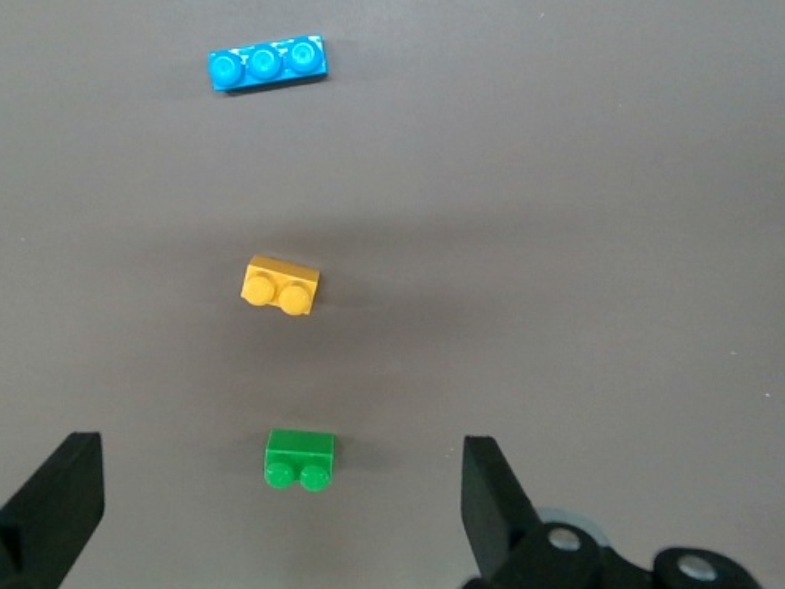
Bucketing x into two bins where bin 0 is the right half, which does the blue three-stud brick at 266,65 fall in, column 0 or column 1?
column 1
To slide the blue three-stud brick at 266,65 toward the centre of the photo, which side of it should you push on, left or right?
left
